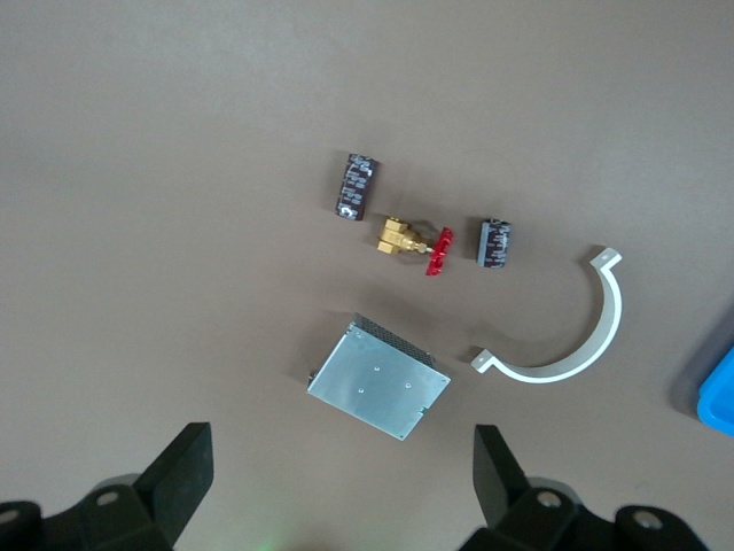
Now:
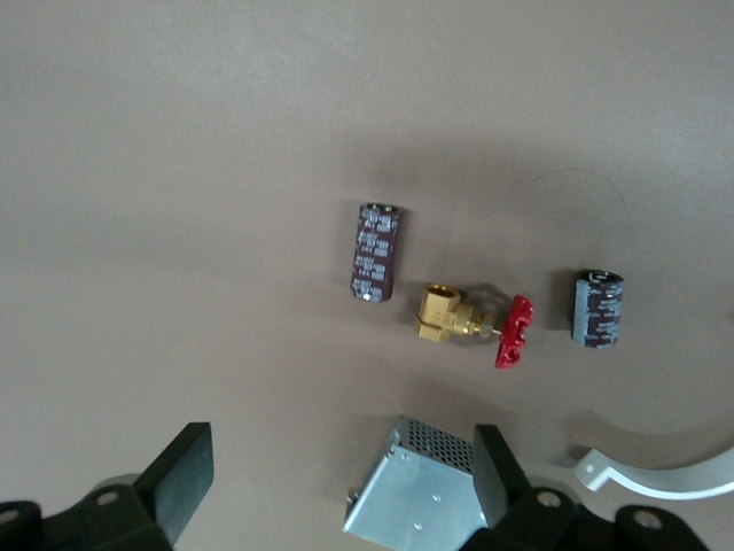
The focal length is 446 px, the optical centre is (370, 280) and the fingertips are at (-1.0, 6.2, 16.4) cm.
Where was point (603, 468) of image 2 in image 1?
[489, 358]
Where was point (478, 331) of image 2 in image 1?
[417, 248]
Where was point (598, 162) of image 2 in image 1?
[503, 148]
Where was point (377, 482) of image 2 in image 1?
[336, 354]
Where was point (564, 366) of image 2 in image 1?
[469, 284]
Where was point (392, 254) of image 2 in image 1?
[367, 188]
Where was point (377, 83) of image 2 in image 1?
[370, 75]
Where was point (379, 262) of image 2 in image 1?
[358, 192]
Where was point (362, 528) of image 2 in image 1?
[319, 390]
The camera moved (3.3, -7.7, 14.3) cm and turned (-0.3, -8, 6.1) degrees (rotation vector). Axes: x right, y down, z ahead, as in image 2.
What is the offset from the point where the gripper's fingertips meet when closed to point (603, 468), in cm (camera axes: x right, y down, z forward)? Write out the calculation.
Match in image 1: (489, 358)
Lens distortion: small
With the camera's turn undone = (489, 358) rotated by (0.3, 8, -6.1) degrees = (567, 342)
Shift in y = 342 - 468 = -126 px
Pixels from centre = 342 - 280 = 62 px
Depth = (focal length * move down - pixels from centre * move ahead) / shift = (446 * (-7.7) - 62 * 14.3) / (-126) = (-3434.2 - 886.6) / (-126) = -4320.8 / (-126) = 34.3 cm
Right of the camera ≈ 18.1 cm
Down from the camera ≈ 14.7 cm
From the fingertips = (right, down, depth) - fingertips = (18.1, 14.7, 34.3) - (-1.0, 6.2, 16.4) = (19.1, 8.5, 17.9) cm
Would closing now pinch that exact spot? no
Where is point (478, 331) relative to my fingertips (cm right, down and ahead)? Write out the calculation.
Match in image 1: (417, 248)
Lens distortion: small
With the camera's turn undone = (417, 248) rotated by (0.3, 8, -6.1) degrees = (477, 237)
Shift in y = 237 - 331 = -94 px
Pixels from centre = 237 - 280 = -43 px
Depth = (focal length * move down - pixels from centre * move ahead) / shift = (446 * (-7.7) - (-43) * 14.3) / (-94) = (-3434.2 - (-614.9)) / (-94) = -2819.3 / (-94) = 30.0 cm
Right of the camera = (x - centre x) * depth / focal length = (478 - 370) * 30.0 / 446 = 7.3 cm
Down from the camera = (y - centre y) * depth / focal length = (331 - 280) * 30.0 / 446 = 3.4 cm
From the fingertips = (right, down, depth) - fingertips = (7.3, 3.4, 30.0) - (-1.0, 6.2, 16.4) = (8.3, -2.8, 13.6) cm
Would closing now pinch that exact spot? no
